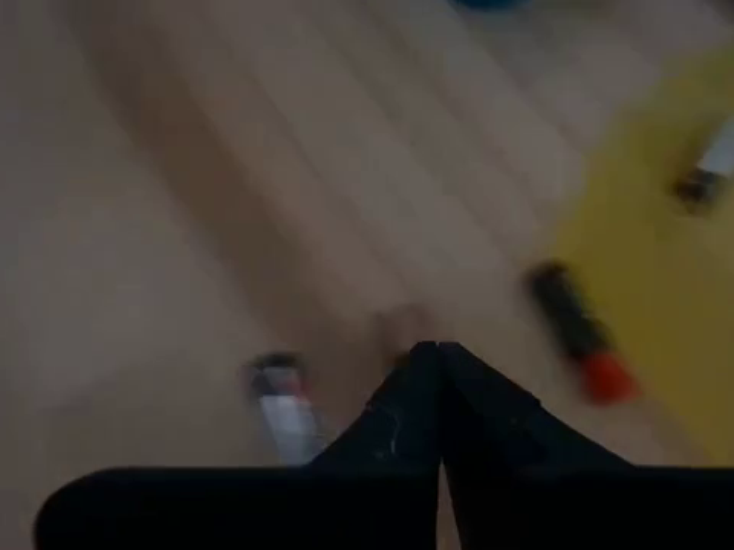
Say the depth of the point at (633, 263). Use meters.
0.176 m.
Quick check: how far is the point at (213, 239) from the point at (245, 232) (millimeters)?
~11 mm
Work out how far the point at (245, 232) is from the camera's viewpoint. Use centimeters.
Looks like 17.6 cm.
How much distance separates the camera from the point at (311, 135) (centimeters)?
I'd say 19.2 cm.
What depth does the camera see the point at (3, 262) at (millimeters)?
Around 169 mm.
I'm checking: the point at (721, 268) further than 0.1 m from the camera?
Yep
